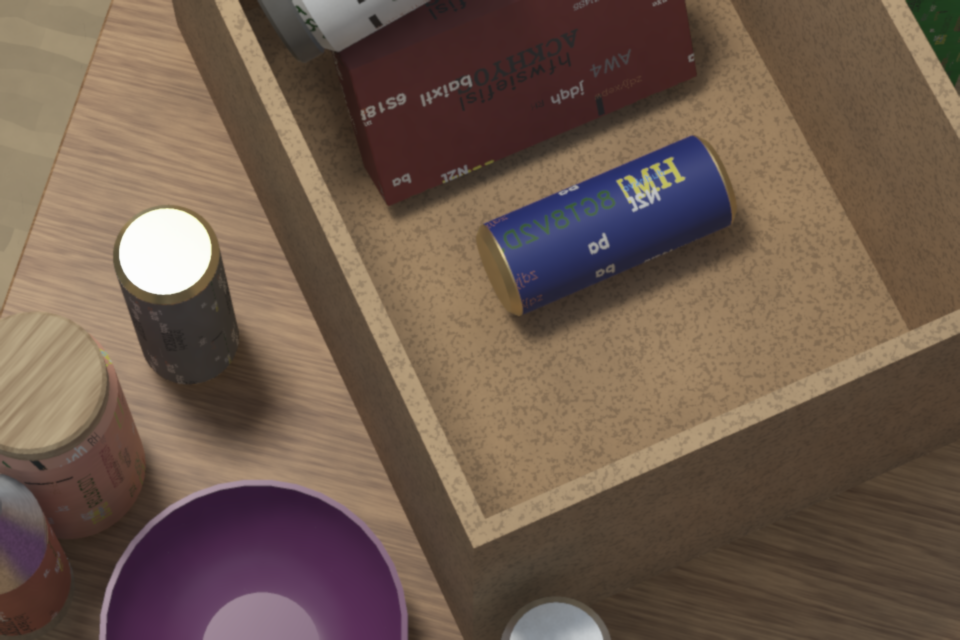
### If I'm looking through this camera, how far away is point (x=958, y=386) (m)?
1.36 m.

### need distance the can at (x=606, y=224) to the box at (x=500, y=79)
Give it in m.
0.10 m.

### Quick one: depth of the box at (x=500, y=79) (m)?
1.47 m.

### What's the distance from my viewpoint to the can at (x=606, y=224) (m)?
1.46 m.

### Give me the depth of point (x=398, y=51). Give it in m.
1.43 m.

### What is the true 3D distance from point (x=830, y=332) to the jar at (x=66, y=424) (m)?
0.43 m.

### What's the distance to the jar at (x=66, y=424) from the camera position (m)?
1.32 m.

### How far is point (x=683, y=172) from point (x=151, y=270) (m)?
0.29 m.

